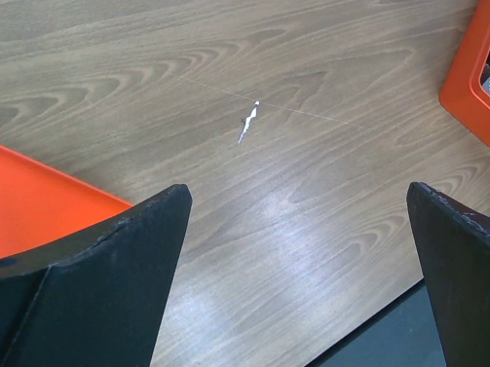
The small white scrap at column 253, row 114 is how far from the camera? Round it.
37 centimeters.
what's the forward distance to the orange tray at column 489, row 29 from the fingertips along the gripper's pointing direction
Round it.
I'd say 33 centimeters.
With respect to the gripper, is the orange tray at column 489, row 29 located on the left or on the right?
The answer is right.
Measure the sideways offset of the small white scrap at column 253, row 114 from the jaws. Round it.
About 4 centimeters to the left.
